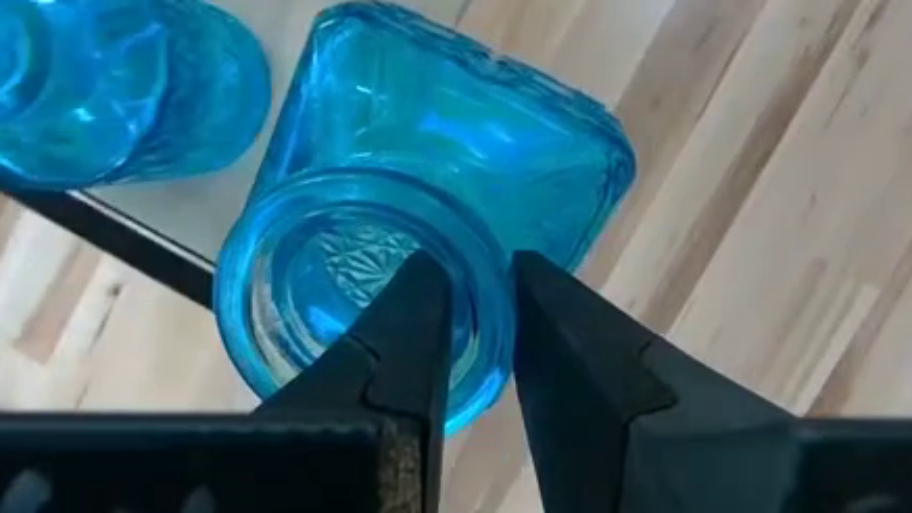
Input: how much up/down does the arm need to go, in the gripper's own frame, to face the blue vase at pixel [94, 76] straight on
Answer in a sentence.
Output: In the gripper frame, the blue vase at pixel [94, 76]'s up/down displacement from the approach line is 2.1 cm up.
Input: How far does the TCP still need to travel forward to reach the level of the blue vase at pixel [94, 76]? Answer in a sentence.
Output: Only counting the approach direction, the blue vase at pixel [94, 76] is forward of the fingertip plane by 5.7 cm.
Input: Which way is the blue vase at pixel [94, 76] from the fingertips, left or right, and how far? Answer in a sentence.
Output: The lateral move that lines the hand up with the blue vase at pixel [94, 76] is 8.7 cm left.
